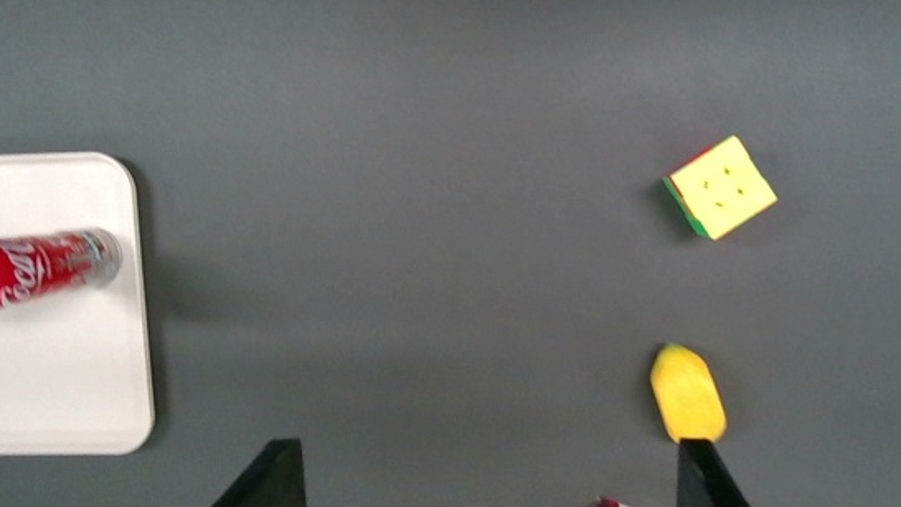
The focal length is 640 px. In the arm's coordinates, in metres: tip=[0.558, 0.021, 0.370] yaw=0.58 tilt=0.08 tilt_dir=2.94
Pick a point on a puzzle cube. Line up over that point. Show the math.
Puzzle cube: at (720, 189)
Going straight down, the gripper lands at: (542, 263)
Error right in the image ≈ 0.133 m
Error up in the image ≈ 0.060 m
Image right, in the arm's axes = (cos(yaw), sin(yaw)) = (cos(0.58), sin(0.58)) = (0.836, 0.548)
Image up, in the arm's axes = (-sin(yaw), cos(yaw)) = (-0.548, 0.836)
Move = error right · image right + error up · image up = 0.133 · (0.836, 0.548) + 0.060 · (-0.548, 0.836) = (0.078, 0.123) m
Target = tip + move = (0.558, 0.021) + (0.078, 0.123) = (0.636, 0.144) m
Length of the move = √(0.078² + 0.123²) = 0.146 m
Lined up already (within 0.02 m)? 0.146 ≥ 0.02, so no
